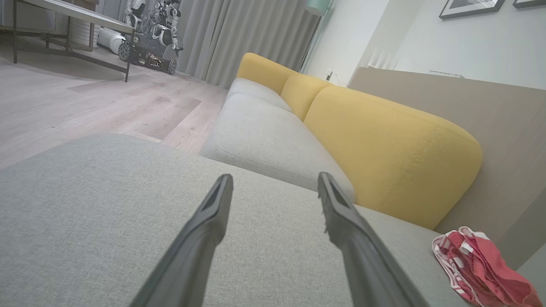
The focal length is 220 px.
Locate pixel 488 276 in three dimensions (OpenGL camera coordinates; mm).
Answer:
(370, -210, -342)

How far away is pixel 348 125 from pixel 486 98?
0.533 metres

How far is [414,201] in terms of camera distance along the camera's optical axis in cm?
72.7

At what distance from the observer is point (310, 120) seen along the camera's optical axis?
5.229ft

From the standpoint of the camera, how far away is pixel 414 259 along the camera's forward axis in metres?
0.404

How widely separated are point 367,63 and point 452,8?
2.076 feet

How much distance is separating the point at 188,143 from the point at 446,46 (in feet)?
5.835

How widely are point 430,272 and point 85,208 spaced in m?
0.563

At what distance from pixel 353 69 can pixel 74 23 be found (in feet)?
9.530

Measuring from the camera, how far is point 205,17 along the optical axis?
3264 millimetres

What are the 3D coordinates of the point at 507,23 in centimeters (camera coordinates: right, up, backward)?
(122.9, 68.5, -106.7)

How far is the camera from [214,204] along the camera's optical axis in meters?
0.085

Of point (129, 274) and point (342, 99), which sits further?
point (342, 99)

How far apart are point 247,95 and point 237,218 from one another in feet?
4.423

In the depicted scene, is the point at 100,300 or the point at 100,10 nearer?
the point at 100,300

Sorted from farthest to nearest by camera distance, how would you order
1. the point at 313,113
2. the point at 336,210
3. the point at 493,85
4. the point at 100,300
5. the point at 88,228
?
the point at 313,113 > the point at 493,85 > the point at 88,228 > the point at 100,300 > the point at 336,210

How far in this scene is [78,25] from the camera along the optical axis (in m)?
2.276

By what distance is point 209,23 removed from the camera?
329.6 cm

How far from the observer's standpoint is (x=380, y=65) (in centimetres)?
180.6

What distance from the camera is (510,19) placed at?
1.058m

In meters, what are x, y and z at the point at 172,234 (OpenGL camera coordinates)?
(-0.123, -0.100, -0.262)

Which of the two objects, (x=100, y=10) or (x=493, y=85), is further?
(x=100, y=10)

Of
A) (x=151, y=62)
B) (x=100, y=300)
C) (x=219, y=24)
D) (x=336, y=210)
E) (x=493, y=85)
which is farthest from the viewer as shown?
(x=219, y=24)
